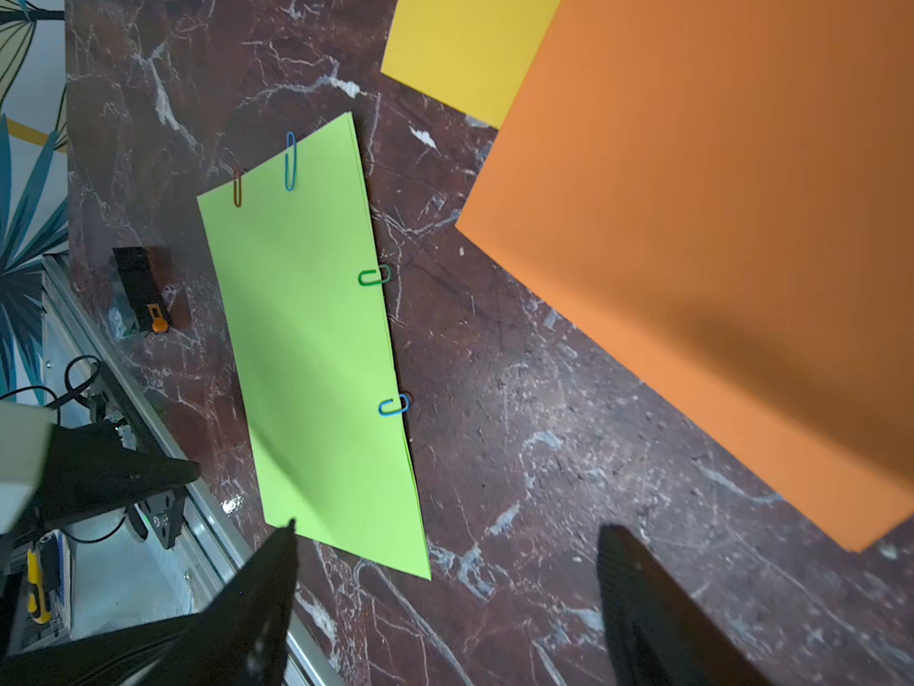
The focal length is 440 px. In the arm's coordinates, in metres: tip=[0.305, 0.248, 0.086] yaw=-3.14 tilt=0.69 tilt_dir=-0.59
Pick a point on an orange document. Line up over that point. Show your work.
Orange document: at (809, 221)
Going straight down, the gripper lands at: (568, 432)
Error right in the image ≈ 0.062 m
Error up in the image ≈ 0.069 m
Image right, in the arm's axes = (cos(yaw), sin(yaw)) = (cos(-3.14), sin(-3.14)) = (-1.000, -0.002)
Image up, in the arm's axes = (-sin(yaw), cos(yaw)) = (0.002, -1.000)
Move = error right × image right + error up × image up = 0.062 × (-1.000, -0.002) + 0.069 × (0.002, -1.000) = (-0.062, -0.069) m
New position = tip + move = (0.305, 0.248) + (-0.062, -0.069) = (0.243, 0.179) m
Length of the move = √((-0.062)² + (-0.069)²) = 0.093 m
Lined up before moving (within 0.02 m)? 0.093 ≥ 0.02, so no
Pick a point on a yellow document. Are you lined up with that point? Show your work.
Yellow document: at (480, 8)
Going straight down, the gripper lands at: (568, 432)
Error right in the image ≈ -0.036 m
Error up in the image ≈ 0.143 m
Image right, in the arm's axes = (cos(yaw), sin(yaw)) = (cos(-3.14), sin(-3.14)) = (-1.000, -0.002)
Image up, in the arm's axes = (-sin(yaw), cos(yaw)) = (0.002, -1.000)
Move = error right × image right + error up × image up = -0.036 × (-1.000, -0.002) + 0.143 × (0.002, -1.000) = (0.036, -0.143) m
New position = tip + move = (0.305, 0.248) + (0.036, -0.143) = (0.341, 0.105) m
Length of the move = √(0.036² + (-0.143)²) = 0.147 m
Lined up (within 0.02 m)? 0.147 ≥ 0.02, so no
